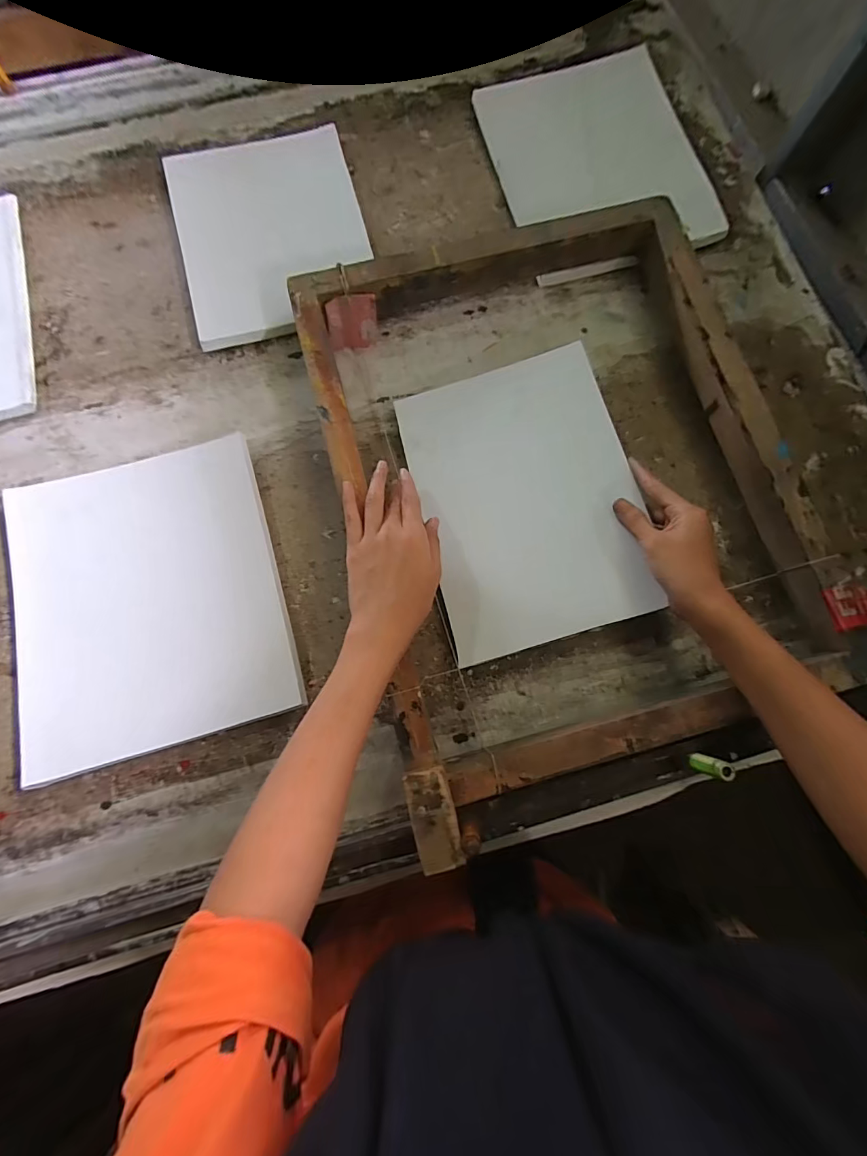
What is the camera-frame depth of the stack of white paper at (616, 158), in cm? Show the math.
Opposite edges: (633, 46), (703, 247)
True size parallel to the image plane ≈ 25.0 cm
Apparent size = √((703 - 633)² + (247 - 46)²) = 213 px
Focal length ≈ 450 px
Depth = focal length × true size / apparent size = 450 × 25.0 / 213 = 52.8 cm
